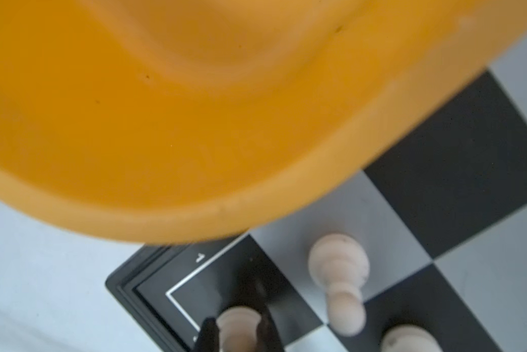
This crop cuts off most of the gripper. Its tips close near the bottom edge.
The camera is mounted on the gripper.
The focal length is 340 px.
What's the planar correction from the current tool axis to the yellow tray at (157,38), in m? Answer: left 0.022 metres and up 0.067 metres
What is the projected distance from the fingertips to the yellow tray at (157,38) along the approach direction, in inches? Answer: 1.8 inches
